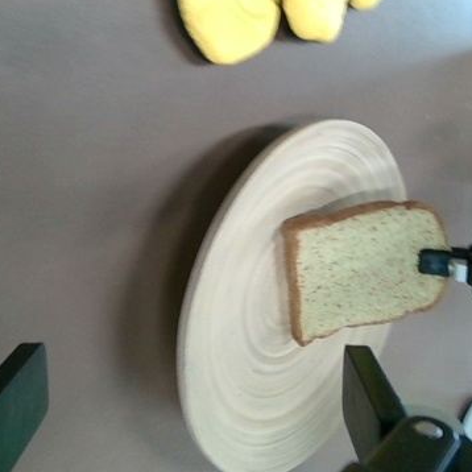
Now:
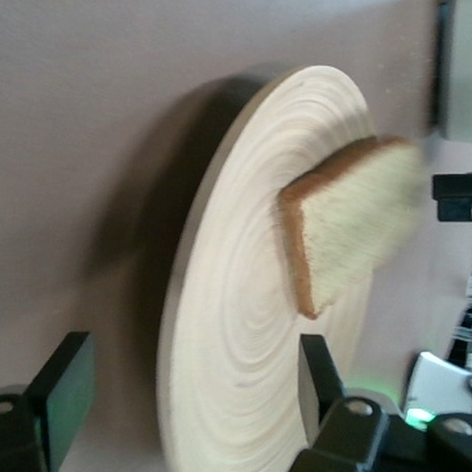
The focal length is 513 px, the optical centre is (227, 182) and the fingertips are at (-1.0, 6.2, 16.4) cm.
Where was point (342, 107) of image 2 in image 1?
[367, 155]
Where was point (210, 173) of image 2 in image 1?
[230, 196]
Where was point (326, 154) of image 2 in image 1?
[352, 193]
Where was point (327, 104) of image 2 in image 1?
[352, 151]
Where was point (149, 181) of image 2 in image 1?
[193, 198]
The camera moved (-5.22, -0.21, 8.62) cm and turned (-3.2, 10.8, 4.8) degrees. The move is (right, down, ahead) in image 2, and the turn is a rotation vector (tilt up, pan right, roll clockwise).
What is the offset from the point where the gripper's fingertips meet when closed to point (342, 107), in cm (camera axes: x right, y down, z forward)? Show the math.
Same point in image 1: (367, 155)
Lens distortion: small
Corrected for the turn = (367, 155) rotated by (3.2, -10.8, -4.8) degrees = (264, 120)
Parallax in x = 264 − 342 = -78 px
Pixels from centre = 264 − 227 = 37 px
Depth = (focal length × move right − pixels from centre × move ahead) ÷ parallax = (513 × (-5.22) − 37 × 8.62) ÷ (-78) = (-2677.86 − 318.94) ÷ (-78) = -2996.8 ÷ (-78) = 38.4 cm
Right of the camera = (x − centre x) × depth ÷ focal length = (342 − 227) × 38.4 ÷ 513 = 8.6 cm
Down from the camera = (y − centre y) × depth ÷ focal length = (107 − 182) × 38.4 ÷ 513 = -5.6 cm
Offset = (right, down, depth) − fingertips = (8.6, -5.6, 38.4) − (-1.0, 6.2, 16.4) = (9.6, -11.8, 22.0) cm
Between the fingers? no
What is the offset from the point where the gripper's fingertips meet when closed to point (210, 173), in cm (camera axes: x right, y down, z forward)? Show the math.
Same point in image 1: (230, 196)
Lens distortion: small
Corrected for the turn = (230, 196) rotated by (3.2, -10.8, -4.8) degrees = (132, 171)
Parallax in x = 132 − 210 = -78 px
Pixels from centre = 132 − 227 = -95 px
Depth = (focal length × move right − pixels from centre × move ahead) ÷ parallax = (513 × (-5.22) − (-95) × 8.62) ÷ (-78) = (-2677.86 − (-818.9)) ÷ (-78) = -1858.96 ÷ (-78) = 23.8 cm
Right of the camera = (x − centre x) × depth ÷ focal length = (210 − 227) × 23.8 ÷ 513 = -0.8 cm
Down from the camera = (y − centre y) × depth ÷ focal length = (173 − 182) × 23.8 ÷ 513 = -0.4 cm
Offset = (right, down, depth) − fingertips = (-0.8, -0.4, 23.8) − (-1.0, 6.2, 16.4) = (0.2, -6.6, 7.4) cm
Between the fingers? no
